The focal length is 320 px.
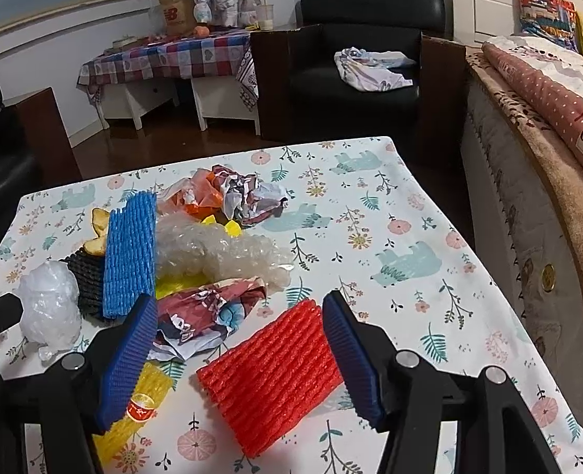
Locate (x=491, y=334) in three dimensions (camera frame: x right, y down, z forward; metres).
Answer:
(0.148, 0.072, 0.194)

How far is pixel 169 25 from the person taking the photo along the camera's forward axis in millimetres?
1544

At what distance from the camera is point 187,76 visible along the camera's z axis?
4.730 feet

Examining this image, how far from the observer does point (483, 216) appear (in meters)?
0.753

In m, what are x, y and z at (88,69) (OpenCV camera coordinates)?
(-1.293, -1.097, 1.580)

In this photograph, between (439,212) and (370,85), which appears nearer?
(439,212)

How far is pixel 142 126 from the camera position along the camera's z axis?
6.134 feet

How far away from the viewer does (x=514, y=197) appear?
0.537 m

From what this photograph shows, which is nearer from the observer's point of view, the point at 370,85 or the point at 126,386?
the point at 126,386

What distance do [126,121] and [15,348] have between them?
7.208ft

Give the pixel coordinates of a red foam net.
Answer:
(270, 374)

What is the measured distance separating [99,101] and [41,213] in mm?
1983

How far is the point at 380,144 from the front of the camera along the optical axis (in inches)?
15.50

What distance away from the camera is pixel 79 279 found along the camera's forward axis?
0.231m

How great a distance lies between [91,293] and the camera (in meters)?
0.219

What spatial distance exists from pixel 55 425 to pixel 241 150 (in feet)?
5.005

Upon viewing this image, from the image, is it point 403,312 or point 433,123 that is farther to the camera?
point 433,123

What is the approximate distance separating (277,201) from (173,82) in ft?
7.089
